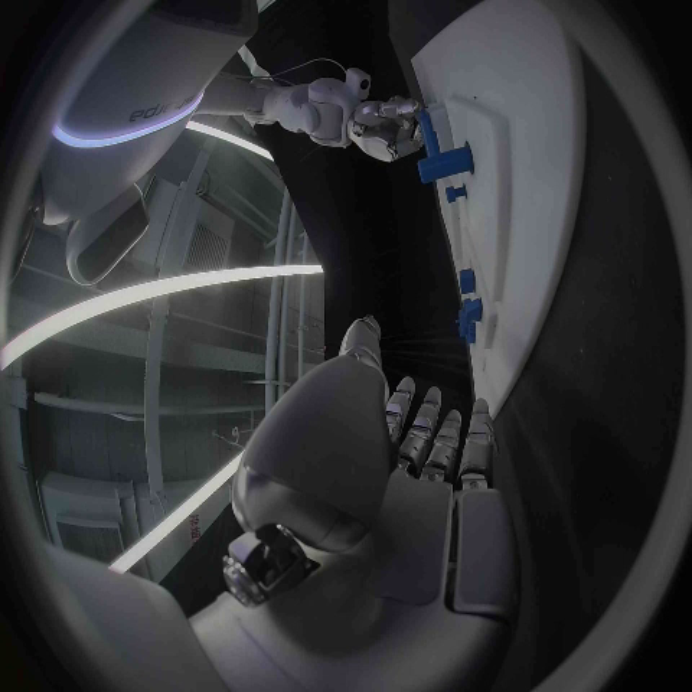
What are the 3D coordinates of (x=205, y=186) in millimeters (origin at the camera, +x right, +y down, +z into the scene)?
(-1909, -1717, 1874)

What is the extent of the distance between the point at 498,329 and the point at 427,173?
0.10 m

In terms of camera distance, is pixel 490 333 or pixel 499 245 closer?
pixel 499 245

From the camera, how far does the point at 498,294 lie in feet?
0.34

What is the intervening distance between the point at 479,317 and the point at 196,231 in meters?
2.91

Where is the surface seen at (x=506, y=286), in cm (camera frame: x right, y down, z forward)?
(9.1, -2.9, 9.1)

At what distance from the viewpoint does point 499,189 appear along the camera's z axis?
0.202 feet

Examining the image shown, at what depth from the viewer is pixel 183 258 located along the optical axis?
5.875 ft

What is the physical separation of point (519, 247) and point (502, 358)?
7.2 centimetres

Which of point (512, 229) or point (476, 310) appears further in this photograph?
point (476, 310)

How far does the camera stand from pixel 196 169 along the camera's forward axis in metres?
1.71

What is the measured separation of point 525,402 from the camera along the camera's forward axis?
3.49 inches

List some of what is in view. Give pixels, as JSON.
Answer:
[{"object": "board", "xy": [534, 173]}]

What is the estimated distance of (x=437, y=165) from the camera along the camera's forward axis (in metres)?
0.09

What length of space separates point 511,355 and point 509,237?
56 mm

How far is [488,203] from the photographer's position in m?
0.08

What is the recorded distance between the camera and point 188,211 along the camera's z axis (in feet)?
5.72

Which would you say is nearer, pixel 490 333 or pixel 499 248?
pixel 499 248
